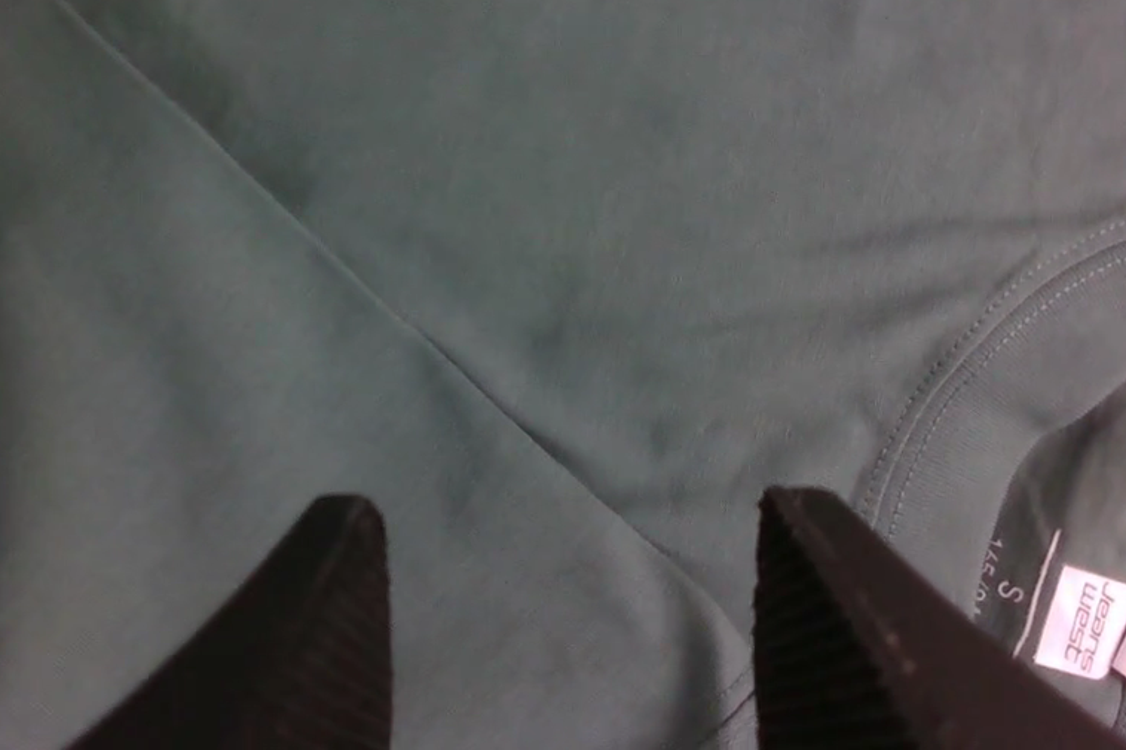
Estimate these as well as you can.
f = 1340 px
width across the small white label near (1089,611)	1.5 cm.
depth at the small white label near (1089,611)	25.5 cm.
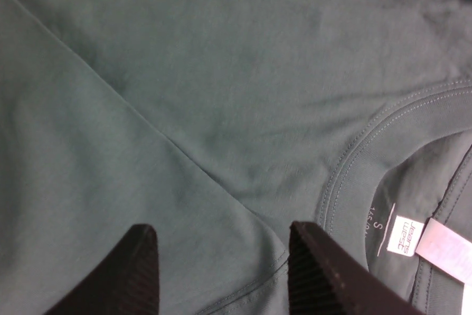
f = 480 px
depth at the small white label near (407,229)	25.4 cm.
